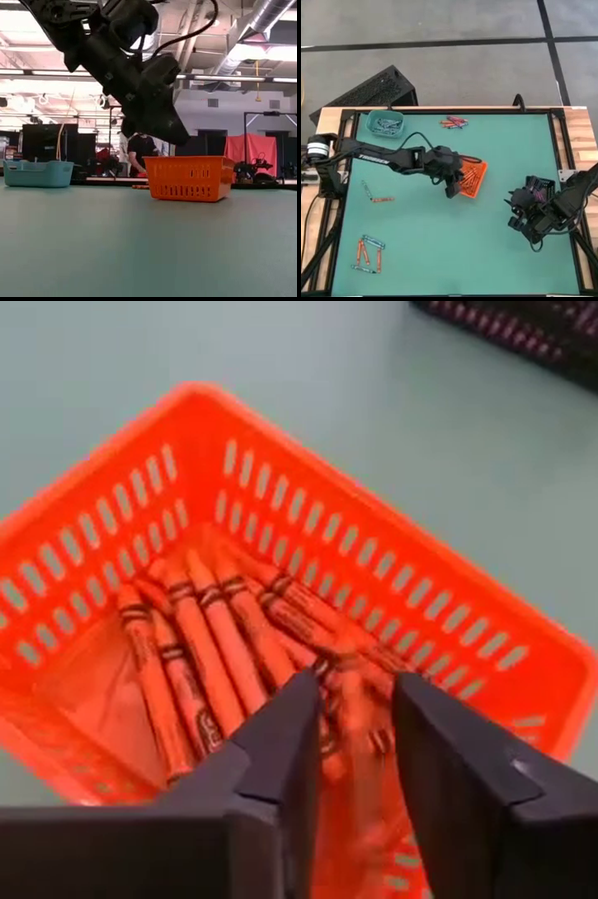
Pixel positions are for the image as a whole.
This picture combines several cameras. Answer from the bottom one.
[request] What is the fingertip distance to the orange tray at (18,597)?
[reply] 110 mm
